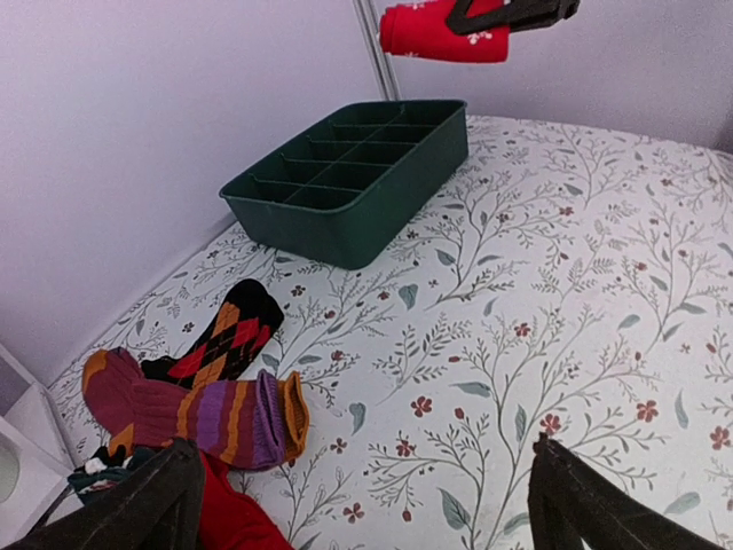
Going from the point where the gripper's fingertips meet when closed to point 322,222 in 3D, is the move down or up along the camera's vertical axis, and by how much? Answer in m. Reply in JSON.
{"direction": "up", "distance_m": 0.098}

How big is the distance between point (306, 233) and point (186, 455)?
0.343 meters

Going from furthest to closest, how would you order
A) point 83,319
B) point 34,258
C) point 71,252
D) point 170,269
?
point 170,269 > point 83,319 > point 71,252 > point 34,258

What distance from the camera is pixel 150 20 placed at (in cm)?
42.5

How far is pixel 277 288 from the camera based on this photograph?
0.437 meters

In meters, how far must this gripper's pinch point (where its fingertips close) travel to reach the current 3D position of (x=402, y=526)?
0.164

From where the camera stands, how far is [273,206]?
1.373 ft

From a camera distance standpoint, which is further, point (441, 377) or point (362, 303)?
point (362, 303)

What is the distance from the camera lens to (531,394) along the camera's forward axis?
256 millimetres

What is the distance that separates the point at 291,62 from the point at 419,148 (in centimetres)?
36.8

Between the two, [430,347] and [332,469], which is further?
[430,347]

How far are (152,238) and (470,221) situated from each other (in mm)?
451

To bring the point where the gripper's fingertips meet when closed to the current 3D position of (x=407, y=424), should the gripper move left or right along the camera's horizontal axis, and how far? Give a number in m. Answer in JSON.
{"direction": "right", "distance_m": 0.032}

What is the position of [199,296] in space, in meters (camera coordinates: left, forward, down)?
(0.210, 0.473, 0.034)

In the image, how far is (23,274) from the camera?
0.387 metres

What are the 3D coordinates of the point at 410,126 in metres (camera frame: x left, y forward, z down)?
(-0.069, 0.536, -0.207)

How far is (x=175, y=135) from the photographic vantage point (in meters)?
0.516

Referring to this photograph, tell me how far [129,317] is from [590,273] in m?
0.568

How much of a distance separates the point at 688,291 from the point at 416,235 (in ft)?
0.971

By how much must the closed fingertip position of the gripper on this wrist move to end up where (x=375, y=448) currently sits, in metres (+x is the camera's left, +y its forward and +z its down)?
(-0.008, 0.167, 0.077)

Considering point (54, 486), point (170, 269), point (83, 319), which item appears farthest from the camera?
point (170, 269)

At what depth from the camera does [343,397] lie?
30.3cm

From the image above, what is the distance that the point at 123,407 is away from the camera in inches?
13.02

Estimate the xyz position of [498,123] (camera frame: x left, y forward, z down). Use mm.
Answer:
(-239, 627, -258)

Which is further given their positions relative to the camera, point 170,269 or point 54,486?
point 170,269

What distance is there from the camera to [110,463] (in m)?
0.222

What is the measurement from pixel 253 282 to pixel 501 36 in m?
0.320
